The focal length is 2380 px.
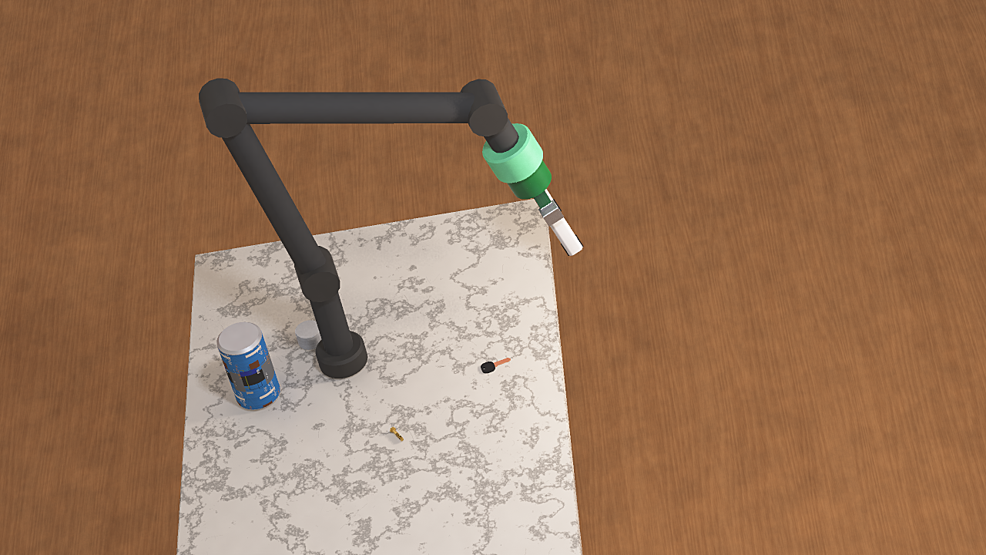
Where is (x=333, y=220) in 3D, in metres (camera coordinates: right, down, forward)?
(-0.328, -0.117, 4.914)

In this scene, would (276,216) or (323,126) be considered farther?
(323,126)

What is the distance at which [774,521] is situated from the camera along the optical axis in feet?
13.536

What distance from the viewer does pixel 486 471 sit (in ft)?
10.788

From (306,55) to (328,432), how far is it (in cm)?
208.6

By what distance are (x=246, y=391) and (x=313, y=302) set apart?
6.52 inches

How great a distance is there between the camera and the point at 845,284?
177.97 inches

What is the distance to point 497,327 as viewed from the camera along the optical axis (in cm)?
349.4

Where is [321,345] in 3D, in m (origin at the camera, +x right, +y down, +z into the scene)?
(-0.250, 0.100, 3.478)

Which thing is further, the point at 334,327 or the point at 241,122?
the point at 334,327

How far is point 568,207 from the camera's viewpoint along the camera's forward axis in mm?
4817

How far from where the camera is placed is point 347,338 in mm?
3447

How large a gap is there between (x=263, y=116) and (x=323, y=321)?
0.382m

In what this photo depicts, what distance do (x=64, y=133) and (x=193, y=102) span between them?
29.5 centimetres

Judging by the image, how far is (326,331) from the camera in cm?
342.4

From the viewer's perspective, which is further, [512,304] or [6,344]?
[6,344]

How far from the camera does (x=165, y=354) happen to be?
470.5 centimetres
